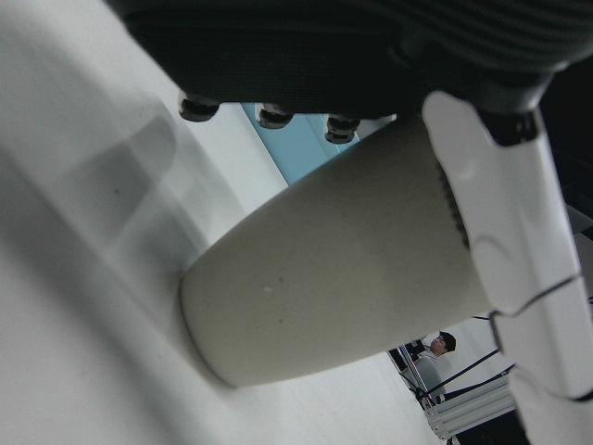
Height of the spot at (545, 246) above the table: 10.0 centimetres
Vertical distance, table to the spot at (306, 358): 3.9 centimetres
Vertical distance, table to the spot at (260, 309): 3.4 centimetres
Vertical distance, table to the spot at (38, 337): 0.0 centimetres
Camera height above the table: 7.5 centimetres
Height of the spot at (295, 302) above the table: 4.6 centimetres
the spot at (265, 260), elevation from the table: 4.3 centimetres
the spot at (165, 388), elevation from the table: 0.0 centimetres
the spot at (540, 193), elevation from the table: 10.2 centimetres
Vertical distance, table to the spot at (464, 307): 8.8 centimetres
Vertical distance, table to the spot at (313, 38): 8.2 centimetres
